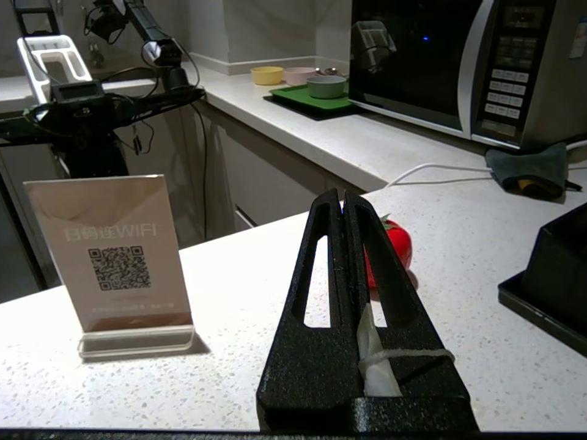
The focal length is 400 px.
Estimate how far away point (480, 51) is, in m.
0.654
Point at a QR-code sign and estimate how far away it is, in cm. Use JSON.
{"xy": [117, 261], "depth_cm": 32.2}
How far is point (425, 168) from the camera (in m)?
0.686
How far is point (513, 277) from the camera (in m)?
0.399
